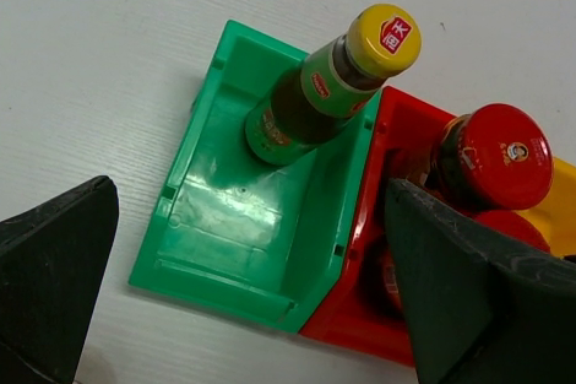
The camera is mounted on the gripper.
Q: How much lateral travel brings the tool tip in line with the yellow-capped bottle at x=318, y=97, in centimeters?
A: 3.2 centimeters to the right or so.
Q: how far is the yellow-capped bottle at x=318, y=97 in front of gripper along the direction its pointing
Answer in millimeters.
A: 99 millimeters from the fingertips.
